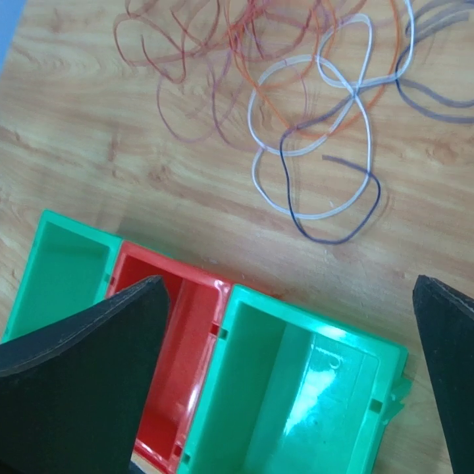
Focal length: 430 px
### Estimate how far the glossy red plastic bin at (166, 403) sits to the left or right of the gripper tips. Give it in mm. Tell me briefly.
About 118 millimetres left.

### Along the direction of approach, how far does the glossy red plastic bin lie ahead of the tips (mm)? Tell me briefly.
50 millimetres ahead.

